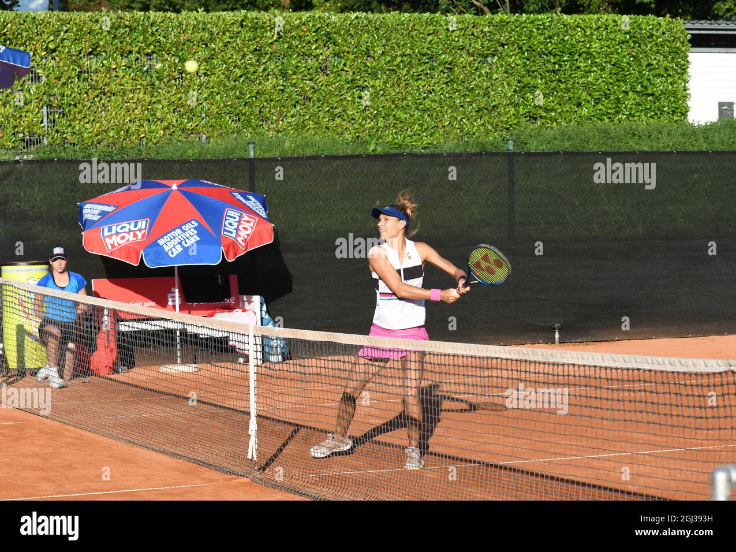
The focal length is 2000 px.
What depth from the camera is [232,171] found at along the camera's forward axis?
2244 centimetres

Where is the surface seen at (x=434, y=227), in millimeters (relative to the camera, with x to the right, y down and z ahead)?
(780, -562, 23297)

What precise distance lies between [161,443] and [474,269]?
2775 mm

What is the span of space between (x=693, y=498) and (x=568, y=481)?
997mm

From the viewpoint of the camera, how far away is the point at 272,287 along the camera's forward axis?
2251 cm

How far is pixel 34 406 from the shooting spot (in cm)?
1756

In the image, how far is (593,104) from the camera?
36284 mm

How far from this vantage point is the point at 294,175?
22796 mm

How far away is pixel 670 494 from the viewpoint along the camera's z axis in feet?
38.2

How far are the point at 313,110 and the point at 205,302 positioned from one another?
10.9m

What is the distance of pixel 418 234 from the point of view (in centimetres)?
2325

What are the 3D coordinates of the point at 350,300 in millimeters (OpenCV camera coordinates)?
(-198, 280, 22828)

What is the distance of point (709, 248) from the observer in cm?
2489

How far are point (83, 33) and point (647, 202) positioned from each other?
32.5 feet

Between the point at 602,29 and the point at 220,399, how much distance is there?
20207 millimetres

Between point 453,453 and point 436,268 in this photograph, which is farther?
point 436,268

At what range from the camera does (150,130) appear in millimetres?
30513

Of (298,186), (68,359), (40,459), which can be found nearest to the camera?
(40,459)

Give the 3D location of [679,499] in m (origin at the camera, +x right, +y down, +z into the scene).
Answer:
(1.78, 1.28, 11.47)

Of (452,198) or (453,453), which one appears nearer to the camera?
(453,453)

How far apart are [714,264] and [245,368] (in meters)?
7.26

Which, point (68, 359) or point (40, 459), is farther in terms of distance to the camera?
point (68, 359)

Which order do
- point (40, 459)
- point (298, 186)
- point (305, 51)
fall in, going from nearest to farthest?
point (40, 459), point (298, 186), point (305, 51)
